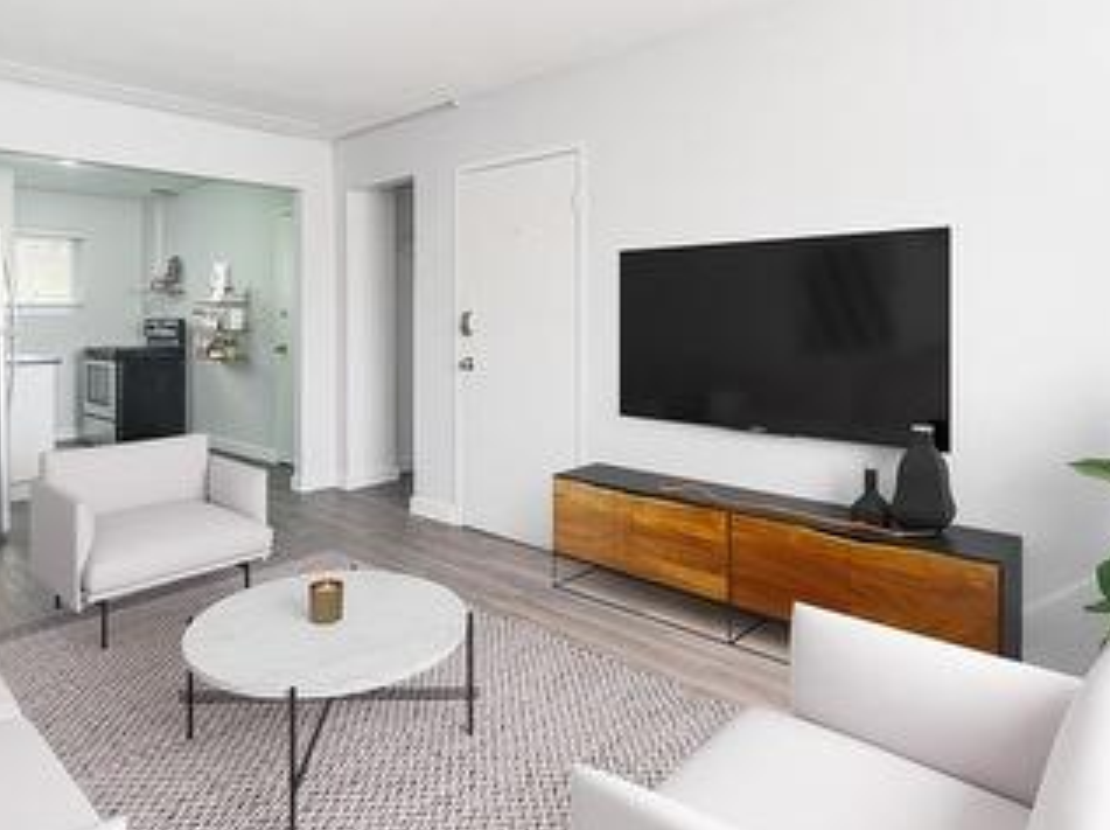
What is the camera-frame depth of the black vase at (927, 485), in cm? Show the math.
Edges: (924, 423), (923, 532)
Actual size across the line of sight ≈ 37.2 cm
Size in the image = √((924 − 923)² + (532 − 423)²) = 109 px
Focal length ≈ 760 px
Depth = focal length × actual size ÷ size in the image = 760 × 37.2 ÷ 109 = 259.4 cm
